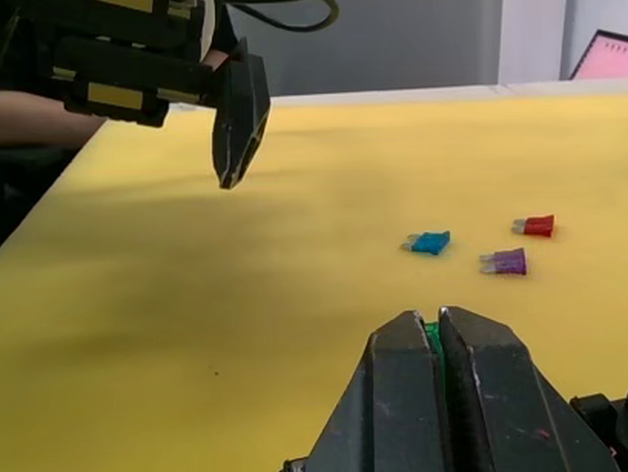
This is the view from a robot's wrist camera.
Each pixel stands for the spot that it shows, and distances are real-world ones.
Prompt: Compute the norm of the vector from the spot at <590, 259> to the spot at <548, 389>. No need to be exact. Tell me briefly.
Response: Best guess: 19 cm.

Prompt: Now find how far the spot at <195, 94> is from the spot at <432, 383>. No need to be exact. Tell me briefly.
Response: Roughly 18 cm in a straight line.

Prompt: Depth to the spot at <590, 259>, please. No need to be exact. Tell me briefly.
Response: Roughly 24 cm.

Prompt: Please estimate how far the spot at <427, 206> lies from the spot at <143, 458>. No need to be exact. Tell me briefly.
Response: Somewhere around 19 cm.

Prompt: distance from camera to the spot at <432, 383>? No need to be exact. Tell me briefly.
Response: 7 cm or so.

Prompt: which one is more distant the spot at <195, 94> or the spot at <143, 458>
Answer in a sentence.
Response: I'd go with the spot at <195, 94>.

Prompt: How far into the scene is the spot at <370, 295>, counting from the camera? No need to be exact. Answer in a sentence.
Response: I'd estimate 23 cm.

